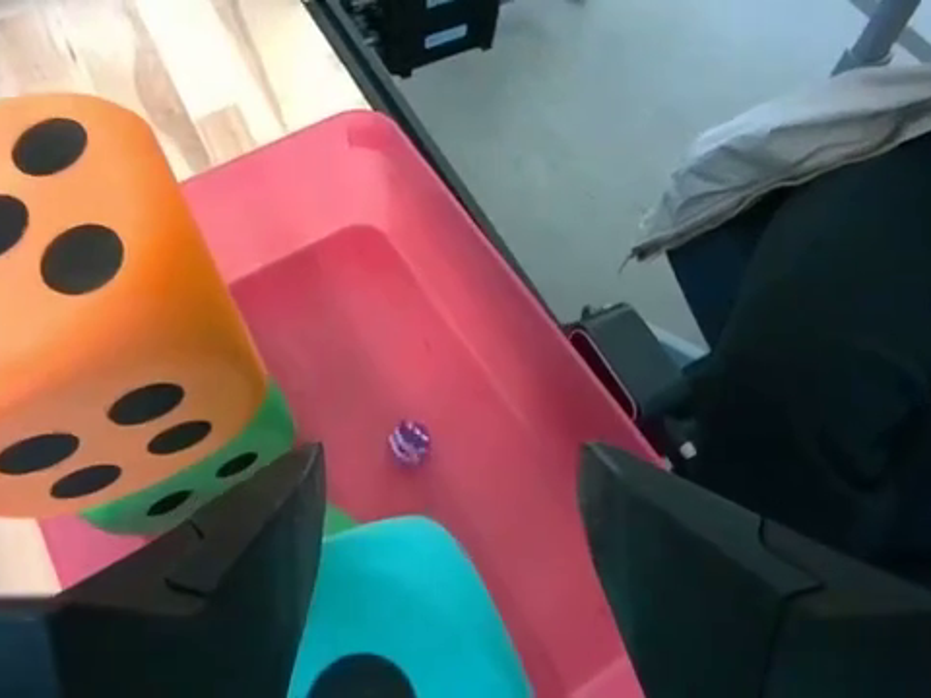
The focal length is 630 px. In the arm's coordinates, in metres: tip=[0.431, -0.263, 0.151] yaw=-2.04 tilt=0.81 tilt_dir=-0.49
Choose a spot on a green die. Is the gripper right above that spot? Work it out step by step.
Green die: pixel (142, 514)
Going straight down, the gripper lands at: (417, 577)
Error right in the picture: about -0.099 m
Error up in the picture: about 0.016 m
Picture right, in the arm's axes = (cos(yaw), sin(yaw)) = (cos(-2.04), sin(-2.04)) = (-0.452, -0.892)
Picture up, in the arm's axes = (-sin(yaw), cos(yaw)) = (0.892, -0.452)
Move = error right * picture right + error up * picture up = -0.099 * (-0.452, -0.892) + 0.016 * (0.892, -0.452) = (0.059, 0.081) m
New position = tip + move = (0.431, -0.263) + (0.059, 0.081) = (0.490, -0.182) m
Length of the move = sqrt(0.059^2 + 0.081^2) = 0.100 m
Lined up (within 0.02 m)? 0.100 >= 0.02, so no
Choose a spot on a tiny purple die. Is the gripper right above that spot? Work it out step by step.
Tiny purple die: pixel (408, 439)
Going straight down, the gripper lands at: (417, 577)
Error right in the picture: about -0.003 m
Error up in the picture: about 0.058 m
Picture right, in the arm's axes = (cos(yaw), sin(yaw)) = (cos(-2.04), sin(-2.04)) = (-0.452, -0.892)
Picture up, in the arm's axes = (-sin(yaw), cos(yaw)) = (0.892, -0.452)
Move = error right * picture right + error up * picture up = -0.003 * (-0.452, -0.892) + 0.058 * (0.892, -0.452) = (0.053, -0.024) m
New position = tip + move = (0.431, -0.263) + (0.053, -0.024) = (0.484, -0.287) m
Length of the move = sqrt(0.053^2 + (-0.024)^2) = 0.058 m
Lined up (within 0.02 m)? 0.058 >= 0.02, so no
